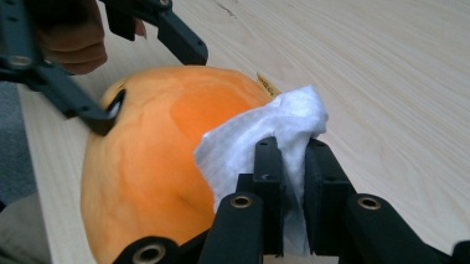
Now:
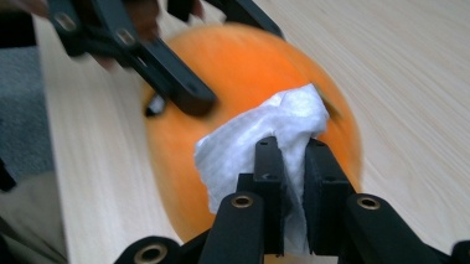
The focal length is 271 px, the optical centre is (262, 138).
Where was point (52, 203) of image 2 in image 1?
[41, 220]
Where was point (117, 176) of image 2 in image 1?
hidden
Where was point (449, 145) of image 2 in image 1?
[421, 114]
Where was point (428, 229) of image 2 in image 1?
[405, 196]
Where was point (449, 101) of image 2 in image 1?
[418, 73]
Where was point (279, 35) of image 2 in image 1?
moved
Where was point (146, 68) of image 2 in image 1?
moved
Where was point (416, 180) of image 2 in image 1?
[390, 151]
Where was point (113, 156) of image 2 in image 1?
hidden
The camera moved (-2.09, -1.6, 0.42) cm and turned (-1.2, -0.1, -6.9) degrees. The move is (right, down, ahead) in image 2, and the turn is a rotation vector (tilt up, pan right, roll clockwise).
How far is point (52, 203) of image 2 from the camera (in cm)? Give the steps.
Match in image 1: (41, 220)
Lens distortion: small
Corrected for the turn = (41, 220) rotated by (1.2, 0.1, 6.9) degrees = (35, 187)
Disparity in x = 35 − 52 = -17 px
Pixels from centre = 35 − 262 = -227 px
Depth = (focal length × move right − pixels from centre × move ahead) ÷ disparity = (271 × (-2.09) − (-227) × 0.42) ÷ (-17) = (-566.39 − (-95.34)) ÷ (-17) = -471.05 ÷ (-17) = 27.7 cm
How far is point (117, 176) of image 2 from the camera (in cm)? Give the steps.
Match in image 1: hidden, so can't triangulate
Estimated depth ≈ 21.0 cm
